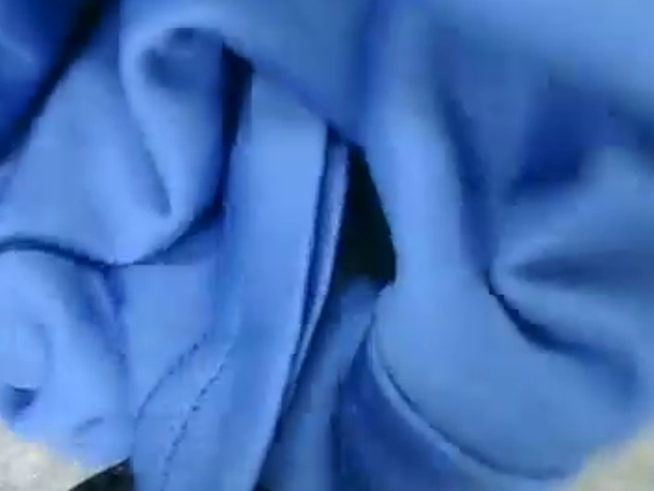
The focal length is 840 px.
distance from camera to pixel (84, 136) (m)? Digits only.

0.135

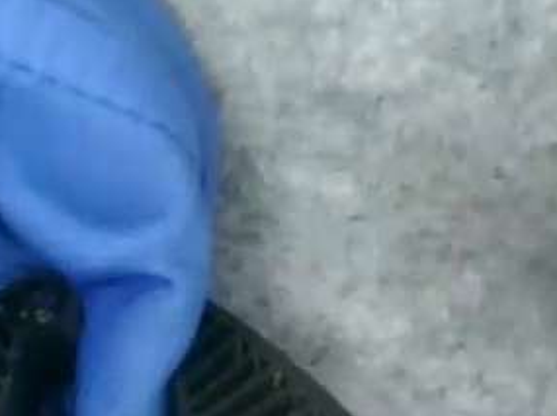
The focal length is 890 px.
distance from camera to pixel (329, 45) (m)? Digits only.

0.108

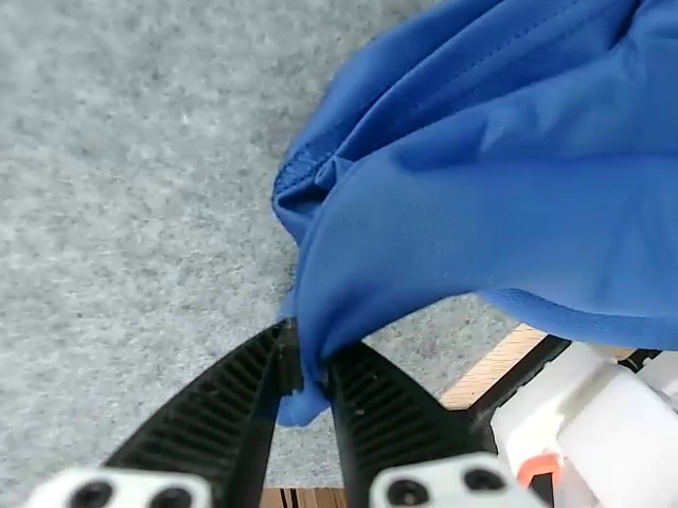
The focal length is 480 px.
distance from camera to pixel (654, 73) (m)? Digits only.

0.136

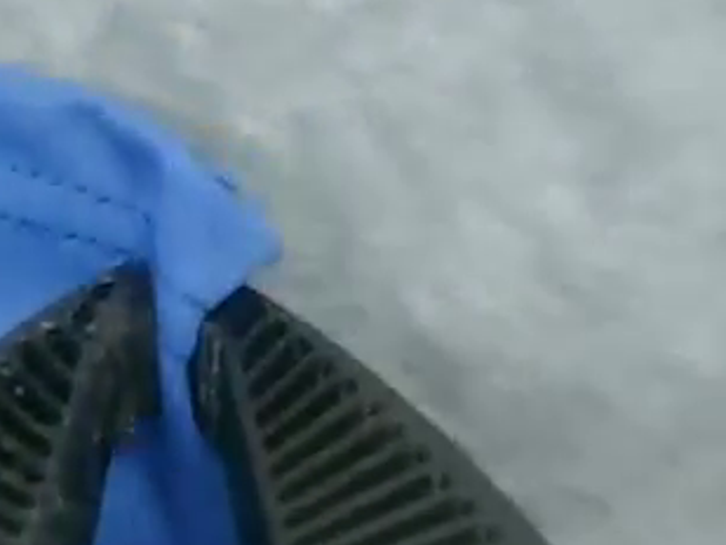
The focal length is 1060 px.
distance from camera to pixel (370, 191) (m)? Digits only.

0.140

